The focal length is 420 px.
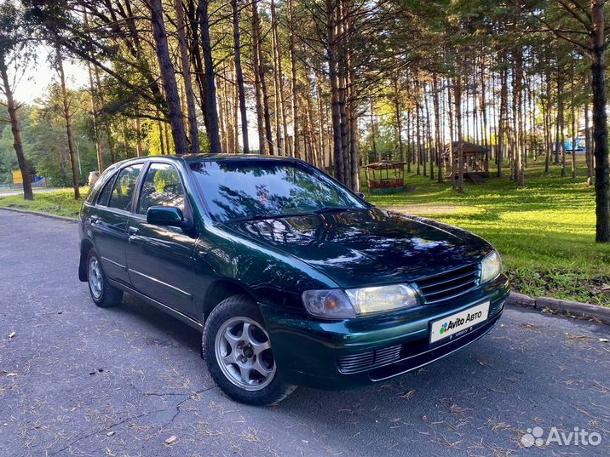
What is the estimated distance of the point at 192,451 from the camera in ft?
7.93

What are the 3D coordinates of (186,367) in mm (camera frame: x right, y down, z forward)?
(-972, 1136, 3454)

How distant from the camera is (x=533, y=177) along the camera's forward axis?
3180 cm

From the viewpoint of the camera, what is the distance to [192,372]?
337 centimetres

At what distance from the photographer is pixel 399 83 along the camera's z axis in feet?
85.0

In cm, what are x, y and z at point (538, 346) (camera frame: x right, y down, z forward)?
(200, 101, 361)

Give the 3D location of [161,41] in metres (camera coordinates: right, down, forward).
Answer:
(-3.19, -4.16, 9.39)

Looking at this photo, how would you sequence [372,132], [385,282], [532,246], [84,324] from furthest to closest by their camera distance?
[372,132], [532,246], [84,324], [385,282]

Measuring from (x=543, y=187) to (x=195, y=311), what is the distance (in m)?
27.3

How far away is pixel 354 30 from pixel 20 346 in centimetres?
1012

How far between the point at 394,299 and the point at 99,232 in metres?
3.62

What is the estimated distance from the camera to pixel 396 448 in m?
2.38

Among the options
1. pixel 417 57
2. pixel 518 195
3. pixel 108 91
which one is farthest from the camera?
pixel 518 195

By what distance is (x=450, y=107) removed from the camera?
88.3 feet

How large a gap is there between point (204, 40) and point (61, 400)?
1094 centimetres

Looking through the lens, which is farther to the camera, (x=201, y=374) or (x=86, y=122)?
(x=86, y=122)

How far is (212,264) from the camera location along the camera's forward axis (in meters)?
3.01

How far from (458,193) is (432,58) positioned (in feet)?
47.7

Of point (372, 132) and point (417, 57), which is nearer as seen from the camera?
point (417, 57)

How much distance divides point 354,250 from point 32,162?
66.7m

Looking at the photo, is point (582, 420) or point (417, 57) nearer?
point (582, 420)

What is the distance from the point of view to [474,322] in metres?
2.81

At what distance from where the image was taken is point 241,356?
2921 millimetres
